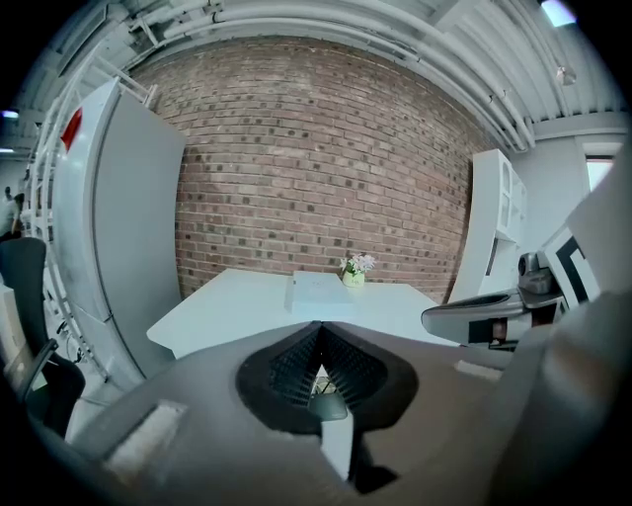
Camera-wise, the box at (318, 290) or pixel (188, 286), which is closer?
the box at (318, 290)
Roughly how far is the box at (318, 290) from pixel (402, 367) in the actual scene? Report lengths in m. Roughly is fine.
roughly 0.57 m
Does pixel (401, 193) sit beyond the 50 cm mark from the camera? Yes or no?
yes
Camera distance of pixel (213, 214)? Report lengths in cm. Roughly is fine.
roughly 73 cm
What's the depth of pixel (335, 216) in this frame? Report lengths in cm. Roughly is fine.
roughly 83 cm
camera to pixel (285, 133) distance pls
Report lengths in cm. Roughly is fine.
roughly 69 cm
